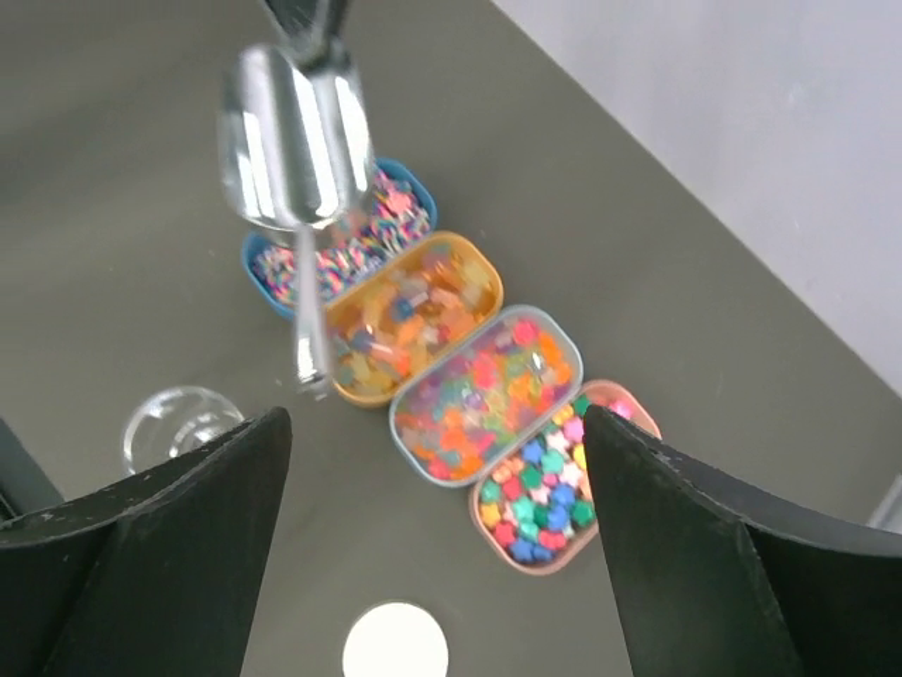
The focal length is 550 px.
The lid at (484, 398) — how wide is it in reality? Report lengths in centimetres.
10.4 centimetres
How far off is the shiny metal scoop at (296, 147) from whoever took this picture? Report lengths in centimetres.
22.2 centimetres
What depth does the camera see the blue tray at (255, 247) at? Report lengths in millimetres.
526 millimetres
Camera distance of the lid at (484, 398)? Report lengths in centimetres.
52.4 centimetres
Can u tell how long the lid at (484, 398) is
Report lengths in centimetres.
19.0 centimetres
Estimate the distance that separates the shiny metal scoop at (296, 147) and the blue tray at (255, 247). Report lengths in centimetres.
32.9 centimetres
